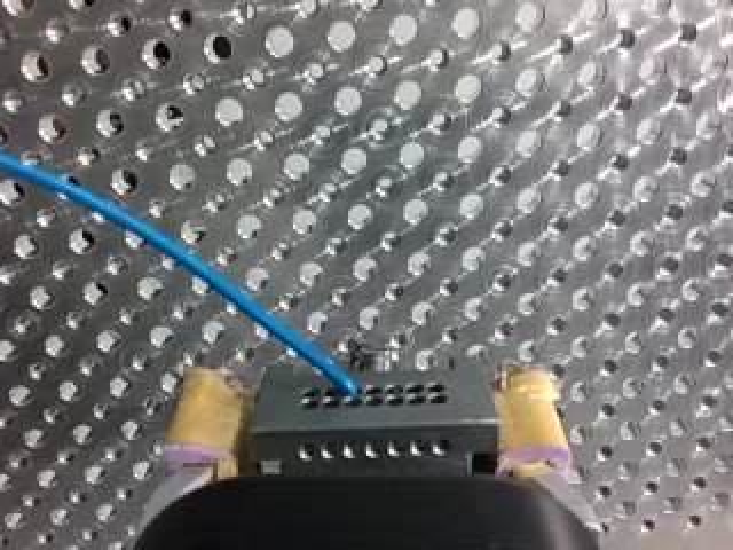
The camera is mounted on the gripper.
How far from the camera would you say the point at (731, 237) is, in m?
0.255 metres
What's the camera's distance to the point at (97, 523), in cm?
29.3 centimetres
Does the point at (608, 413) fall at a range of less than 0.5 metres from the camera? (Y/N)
Y
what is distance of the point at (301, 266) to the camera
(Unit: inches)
10.0 inches
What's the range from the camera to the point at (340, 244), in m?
0.251 metres
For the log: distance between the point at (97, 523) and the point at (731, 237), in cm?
27.9 centimetres
